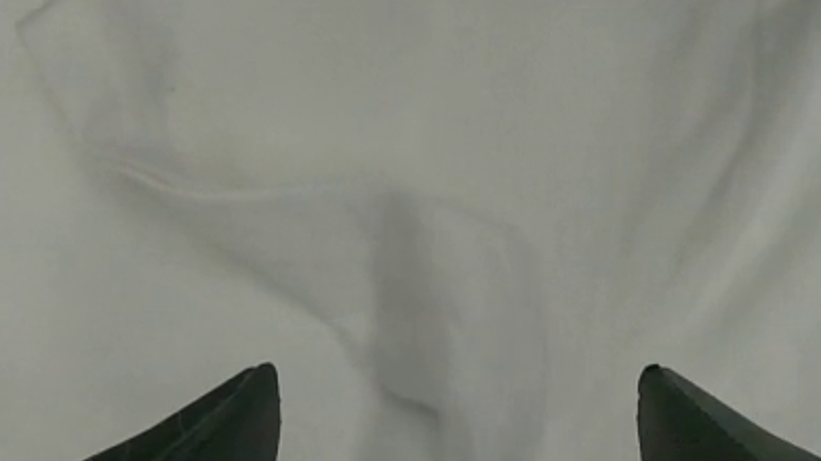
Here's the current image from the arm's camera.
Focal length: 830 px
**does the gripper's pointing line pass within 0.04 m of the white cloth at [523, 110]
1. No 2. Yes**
2.

